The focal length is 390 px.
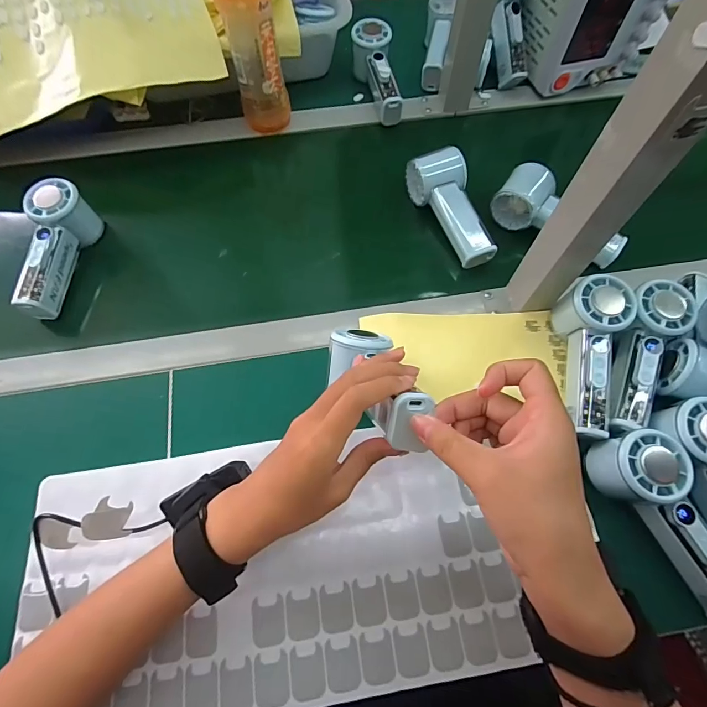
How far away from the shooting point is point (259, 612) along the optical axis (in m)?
0.308

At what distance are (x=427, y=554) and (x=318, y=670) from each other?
0.118 meters

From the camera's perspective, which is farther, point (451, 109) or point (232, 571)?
point (451, 109)

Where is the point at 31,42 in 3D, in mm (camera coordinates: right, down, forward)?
(-391, -378, 479)

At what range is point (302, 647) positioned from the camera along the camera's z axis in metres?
0.302

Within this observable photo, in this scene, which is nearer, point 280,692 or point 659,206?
point 280,692

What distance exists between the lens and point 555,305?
0.418 m

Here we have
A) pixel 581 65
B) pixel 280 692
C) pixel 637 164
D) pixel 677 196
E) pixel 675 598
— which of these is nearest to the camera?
pixel 637 164

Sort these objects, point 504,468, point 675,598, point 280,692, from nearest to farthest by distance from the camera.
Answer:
point 504,468 → point 280,692 → point 675,598

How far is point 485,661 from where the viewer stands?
0.995 feet

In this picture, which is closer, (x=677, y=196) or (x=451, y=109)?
(x=451, y=109)

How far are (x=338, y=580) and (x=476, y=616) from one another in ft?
0.373

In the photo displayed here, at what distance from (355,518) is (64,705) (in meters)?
0.215

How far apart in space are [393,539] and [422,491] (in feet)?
0.156

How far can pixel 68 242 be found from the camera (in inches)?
17.66

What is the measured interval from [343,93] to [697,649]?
0.953 metres

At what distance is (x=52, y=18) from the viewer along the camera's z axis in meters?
0.480

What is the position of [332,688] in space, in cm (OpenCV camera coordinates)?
(-1.6, 25.0, 29.3)

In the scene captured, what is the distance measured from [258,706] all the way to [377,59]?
2.378 ft

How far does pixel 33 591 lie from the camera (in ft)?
1.047

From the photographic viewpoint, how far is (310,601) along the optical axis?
31.5 cm

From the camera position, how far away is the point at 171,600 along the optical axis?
270 millimetres

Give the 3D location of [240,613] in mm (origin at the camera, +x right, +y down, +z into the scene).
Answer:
(-89, 203, 308)
